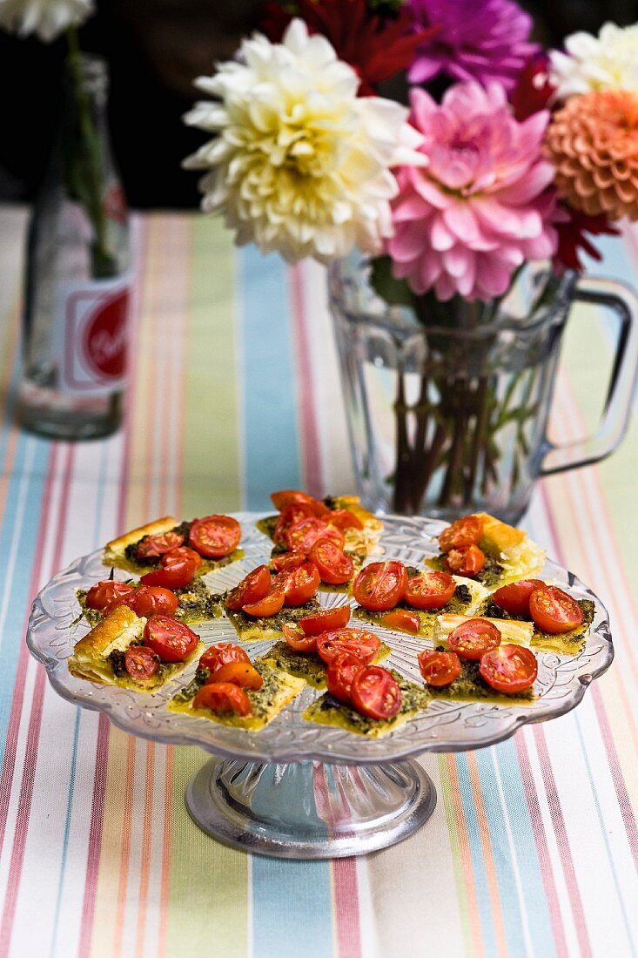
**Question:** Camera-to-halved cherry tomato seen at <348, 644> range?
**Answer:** around 990 millimetres

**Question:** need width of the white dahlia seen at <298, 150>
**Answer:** around 133 millimetres

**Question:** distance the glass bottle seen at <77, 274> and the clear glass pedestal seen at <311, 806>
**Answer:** around 517 millimetres

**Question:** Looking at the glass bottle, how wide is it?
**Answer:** around 69 millimetres

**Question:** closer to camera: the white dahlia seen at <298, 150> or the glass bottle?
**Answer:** the white dahlia

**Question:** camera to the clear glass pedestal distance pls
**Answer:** around 1018 millimetres

